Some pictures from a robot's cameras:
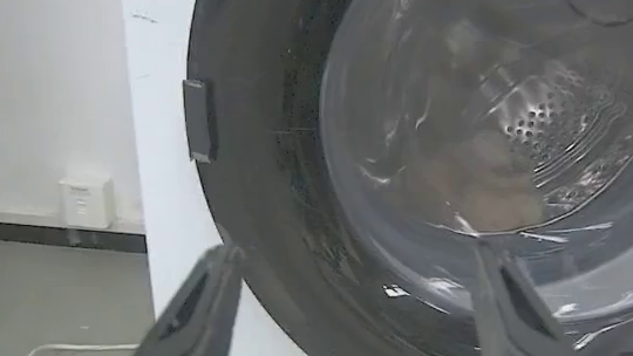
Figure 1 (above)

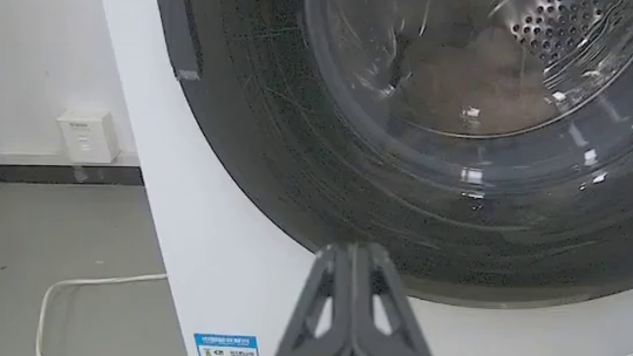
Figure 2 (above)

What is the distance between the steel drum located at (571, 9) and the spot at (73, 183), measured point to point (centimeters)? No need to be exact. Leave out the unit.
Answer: 108
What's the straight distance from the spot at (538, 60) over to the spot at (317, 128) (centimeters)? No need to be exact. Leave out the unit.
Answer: 19
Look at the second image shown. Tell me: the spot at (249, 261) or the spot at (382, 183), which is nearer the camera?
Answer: spot at (382, 183)
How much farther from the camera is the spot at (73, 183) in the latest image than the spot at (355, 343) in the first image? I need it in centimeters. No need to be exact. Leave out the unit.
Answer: 76
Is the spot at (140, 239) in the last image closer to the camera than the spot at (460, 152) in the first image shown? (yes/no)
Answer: No
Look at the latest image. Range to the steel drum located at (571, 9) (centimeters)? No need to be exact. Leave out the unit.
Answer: 44
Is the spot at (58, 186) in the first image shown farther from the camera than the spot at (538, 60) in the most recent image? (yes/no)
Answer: Yes
